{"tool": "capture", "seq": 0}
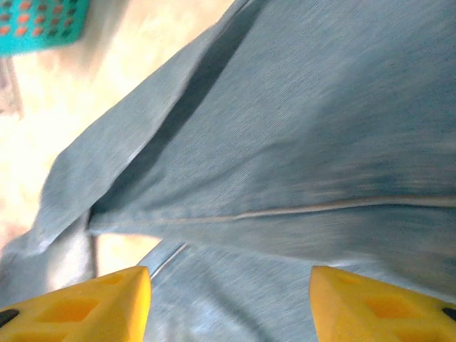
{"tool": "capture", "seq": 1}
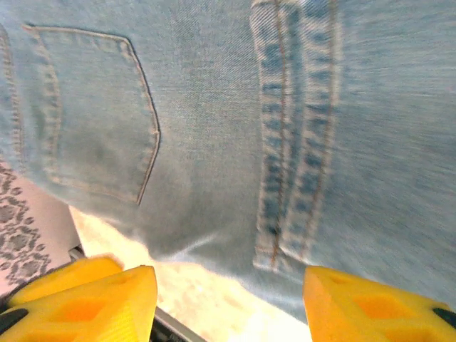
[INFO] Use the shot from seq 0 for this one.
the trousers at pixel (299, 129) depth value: 18 cm
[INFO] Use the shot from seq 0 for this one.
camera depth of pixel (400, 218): 15 cm
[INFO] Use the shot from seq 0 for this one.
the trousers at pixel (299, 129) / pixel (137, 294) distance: 14 cm
